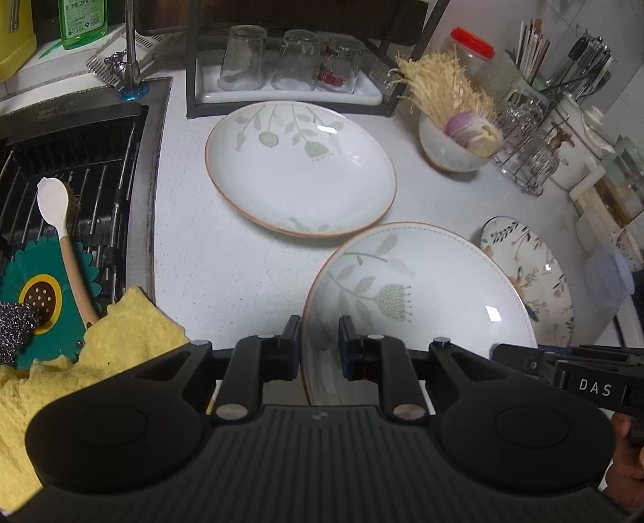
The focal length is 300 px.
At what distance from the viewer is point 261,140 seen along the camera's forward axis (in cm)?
30.6

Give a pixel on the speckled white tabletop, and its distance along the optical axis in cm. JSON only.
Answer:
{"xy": [226, 266], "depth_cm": 23.5}

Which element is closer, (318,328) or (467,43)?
(318,328)

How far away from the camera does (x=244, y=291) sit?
229 mm

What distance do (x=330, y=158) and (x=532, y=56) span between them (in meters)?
0.519

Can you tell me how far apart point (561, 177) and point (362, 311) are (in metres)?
0.672

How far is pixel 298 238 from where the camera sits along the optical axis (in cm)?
26.8

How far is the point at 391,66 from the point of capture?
0.381m

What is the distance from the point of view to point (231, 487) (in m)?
0.038

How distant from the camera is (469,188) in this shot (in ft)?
1.284

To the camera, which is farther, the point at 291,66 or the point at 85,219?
the point at 291,66

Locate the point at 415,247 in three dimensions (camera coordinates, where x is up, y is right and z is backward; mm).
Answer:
(4, 67, -209)

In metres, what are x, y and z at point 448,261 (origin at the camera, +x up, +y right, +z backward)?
(-0.006, 0.095, -0.212)

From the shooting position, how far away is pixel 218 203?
263 mm

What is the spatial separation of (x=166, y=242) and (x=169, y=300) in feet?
0.171

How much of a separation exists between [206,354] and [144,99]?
38.7 cm

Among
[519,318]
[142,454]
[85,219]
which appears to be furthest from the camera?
[85,219]

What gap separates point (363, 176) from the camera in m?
0.316

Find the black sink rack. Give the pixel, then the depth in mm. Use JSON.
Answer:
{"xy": [93, 189], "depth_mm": 318}

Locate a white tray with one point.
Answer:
(290, 95)
